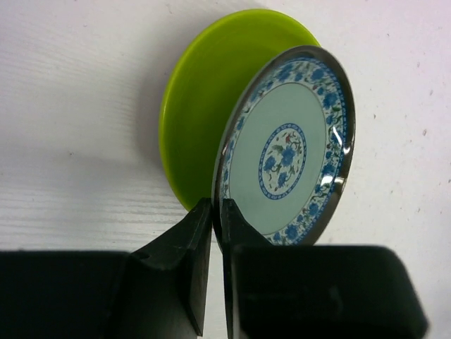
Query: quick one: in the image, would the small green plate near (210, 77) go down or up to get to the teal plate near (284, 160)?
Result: down
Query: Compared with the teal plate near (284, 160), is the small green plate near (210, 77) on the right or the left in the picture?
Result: left
